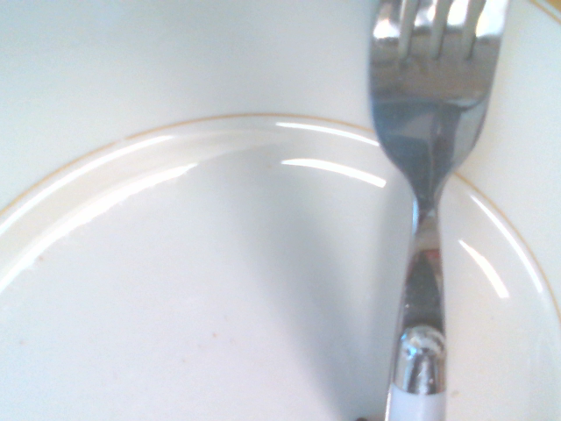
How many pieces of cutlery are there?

There is one piece of cutlery.

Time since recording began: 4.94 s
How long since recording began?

4.94 s

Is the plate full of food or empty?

The visible part is empty of food, apart from a few small specks.

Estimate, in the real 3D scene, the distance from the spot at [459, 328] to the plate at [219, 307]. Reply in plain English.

The actual distance between the spot at [459, 328] and the plate at [219, 307] is close to 69 millimetres.

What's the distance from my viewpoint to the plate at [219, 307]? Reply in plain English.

The plate at [219, 307] has a depth from the camera of 135 millimetres.

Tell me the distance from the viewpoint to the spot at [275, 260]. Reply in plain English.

The camera's distance to the spot at [275, 260] comes out to 135 millimetres.

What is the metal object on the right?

It is a fork.

